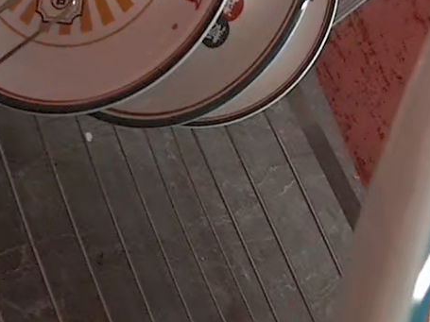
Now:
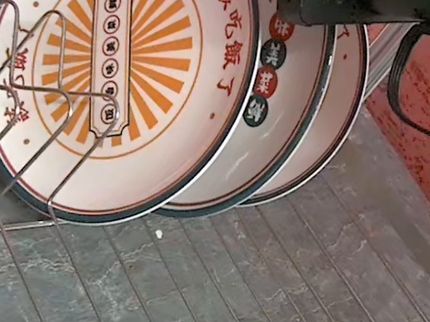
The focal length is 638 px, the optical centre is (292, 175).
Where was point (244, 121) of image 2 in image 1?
[204, 41]
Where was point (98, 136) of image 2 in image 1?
[46, 20]
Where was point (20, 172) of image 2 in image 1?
out of view
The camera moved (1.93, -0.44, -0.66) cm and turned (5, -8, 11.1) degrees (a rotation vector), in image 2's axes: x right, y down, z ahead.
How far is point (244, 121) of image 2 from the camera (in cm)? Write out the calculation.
Same point in image 1: (204, 41)
Lens distortion: small, but non-square pixels can throw off triangulation
Depth ≈ 33.8 cm
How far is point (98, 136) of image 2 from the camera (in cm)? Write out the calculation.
Same point in image 1: (46, 20)
Lens distortion: small, but non-square pixels can throw off triangulation
Depth ≈ 36.1 cm
